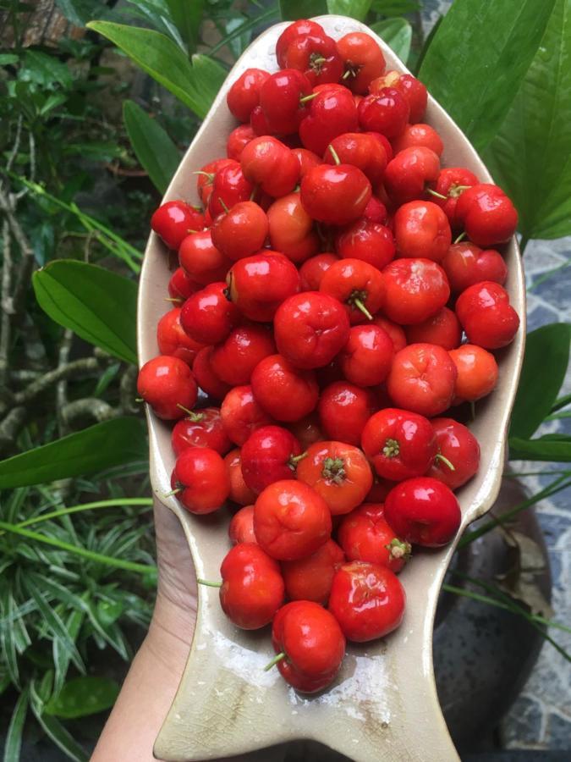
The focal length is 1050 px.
the pile of red cherry at (326, 345)-the green leaf at (160, 62) closer to camera - the pile of red cherry
the single red cherry at (366, 600) z-depth - 0.315 meters
camera range to pixel (56, 289) - 0.392 meters
pixel (570, 219) observed depth - 0.433 meters
pixel (117, 295) distance from viewpoint - 0.412 meters
depth to pixel (524, 536) - 0.544 meters
measured distance pixel (524, 536) to the green leaf at (160, 62) - 0.299 meters
